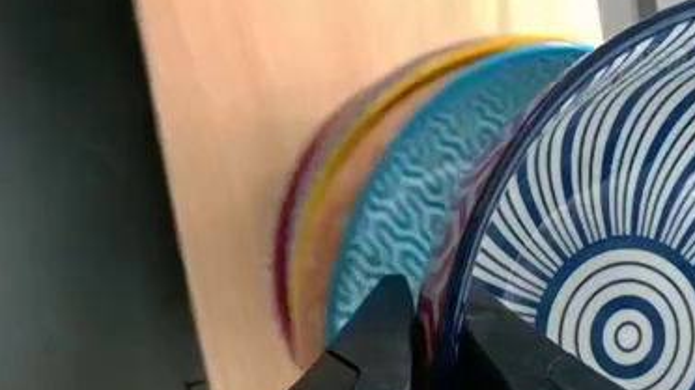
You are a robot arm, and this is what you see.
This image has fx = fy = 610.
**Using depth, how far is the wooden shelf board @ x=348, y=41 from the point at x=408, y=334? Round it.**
A straight line from the wooden shelf board @ x=348, y=41 to the point at x=408, y=334 would be 17 cm long.

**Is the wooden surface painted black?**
No, it is a light, natural wood colour.

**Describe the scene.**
A blue and white patterned bowl is close to the camera on the right, with dark gripper fingers at its rim. Behind it are overlapping round dishes in colours including teal, yellow and red, on a light wooden surface. The left side of the view is dark.

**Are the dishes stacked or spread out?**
Stacked and overlapping

